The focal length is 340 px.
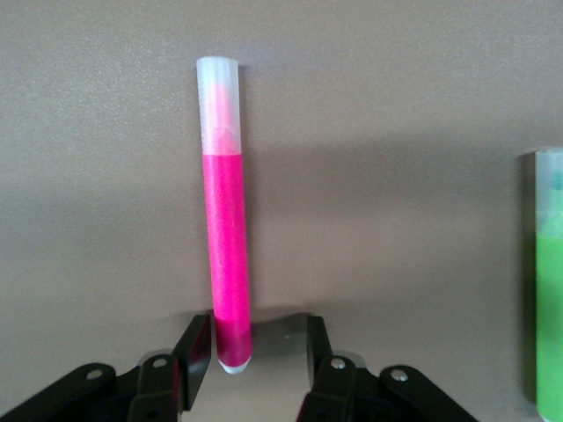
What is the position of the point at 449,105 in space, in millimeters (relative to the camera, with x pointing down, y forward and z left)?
(-42, 135, -66)

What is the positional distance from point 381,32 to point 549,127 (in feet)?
0.255

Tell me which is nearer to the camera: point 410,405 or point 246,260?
point 410,405

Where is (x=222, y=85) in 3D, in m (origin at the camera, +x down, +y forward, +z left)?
(-0.048, 0.128, 0.023)

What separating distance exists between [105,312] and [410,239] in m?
0.144

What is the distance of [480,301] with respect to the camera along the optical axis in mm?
153

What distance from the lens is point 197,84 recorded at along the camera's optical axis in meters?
0.135

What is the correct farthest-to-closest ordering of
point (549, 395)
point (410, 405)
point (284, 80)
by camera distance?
point (549, 395) → point (284, 80) → point (410, 405)

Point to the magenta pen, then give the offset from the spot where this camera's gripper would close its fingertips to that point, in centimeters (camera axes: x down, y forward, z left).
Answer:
[225,237], offset (-5.0, -2.7, 1.2)

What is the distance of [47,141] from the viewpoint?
14.2 centimetres

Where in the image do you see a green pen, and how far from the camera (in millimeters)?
(549,324), 148 millimeters

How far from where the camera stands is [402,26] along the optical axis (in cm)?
12.9

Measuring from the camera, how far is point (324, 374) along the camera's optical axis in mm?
111

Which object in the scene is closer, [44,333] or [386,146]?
[386,146]

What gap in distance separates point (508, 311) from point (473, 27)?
122 mm

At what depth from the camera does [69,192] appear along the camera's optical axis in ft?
0.480

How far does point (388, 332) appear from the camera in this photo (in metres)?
0.158

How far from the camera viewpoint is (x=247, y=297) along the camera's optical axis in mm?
147

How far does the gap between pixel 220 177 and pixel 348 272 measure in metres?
0.070
